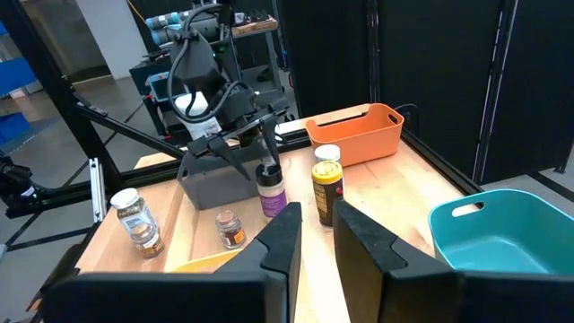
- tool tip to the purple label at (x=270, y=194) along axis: 339 mm
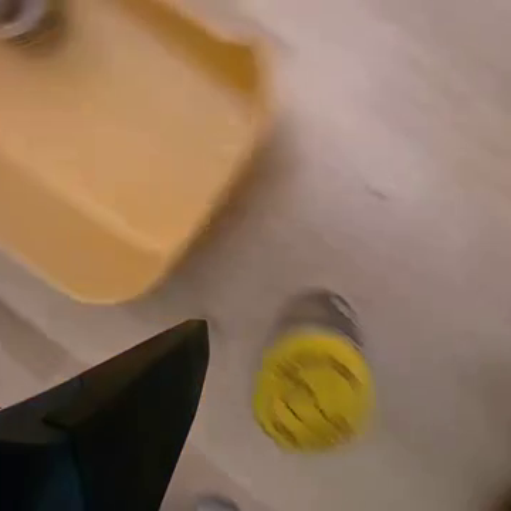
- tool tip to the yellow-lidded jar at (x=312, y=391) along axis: 53 mm
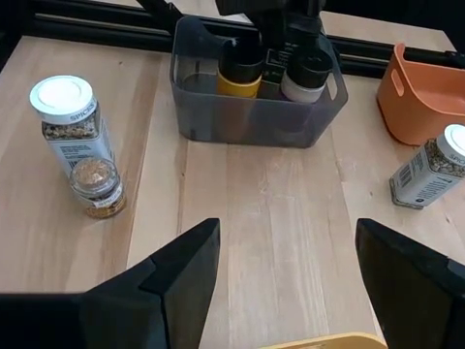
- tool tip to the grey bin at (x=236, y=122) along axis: 256 mm
